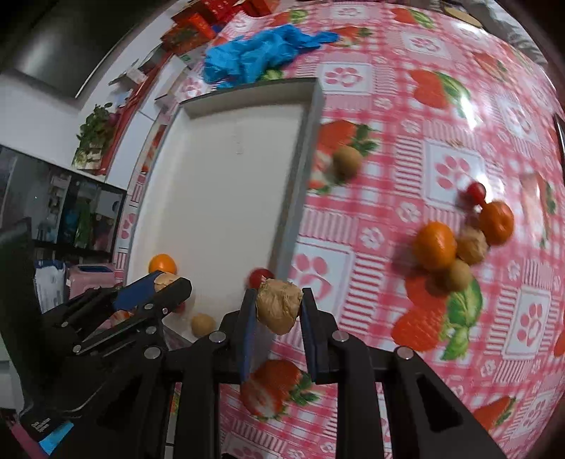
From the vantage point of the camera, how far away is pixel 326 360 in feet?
0.226

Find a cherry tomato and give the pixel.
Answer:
(475,191)

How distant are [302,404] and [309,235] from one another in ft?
0.544

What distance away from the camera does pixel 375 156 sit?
0.180 metres

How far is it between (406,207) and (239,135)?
20.1 cm

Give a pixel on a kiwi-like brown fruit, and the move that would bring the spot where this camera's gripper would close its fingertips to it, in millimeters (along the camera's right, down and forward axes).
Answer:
(347, 162), offset (59, -104, 41)

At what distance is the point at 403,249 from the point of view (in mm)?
160

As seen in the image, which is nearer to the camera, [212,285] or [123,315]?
[212,285]

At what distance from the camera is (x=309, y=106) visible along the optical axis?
0.211 meters

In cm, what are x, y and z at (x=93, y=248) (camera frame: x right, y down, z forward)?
(-125.0, 4.7, 109.0)

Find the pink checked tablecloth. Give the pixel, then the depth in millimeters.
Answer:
[455, 169], 147 millimeters

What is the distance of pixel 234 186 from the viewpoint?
0.749ft

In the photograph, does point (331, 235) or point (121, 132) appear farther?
point (121, 132)

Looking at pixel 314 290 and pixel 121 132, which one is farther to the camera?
pixel 121 132

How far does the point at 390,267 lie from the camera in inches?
6.40

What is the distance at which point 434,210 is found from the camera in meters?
0.153

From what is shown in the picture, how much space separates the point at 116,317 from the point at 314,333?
32.7 centimetres

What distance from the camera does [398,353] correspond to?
6.5 cm

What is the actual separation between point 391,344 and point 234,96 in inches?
12.69

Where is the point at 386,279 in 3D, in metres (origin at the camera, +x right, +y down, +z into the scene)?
(0.090, 0.032, 0.162)
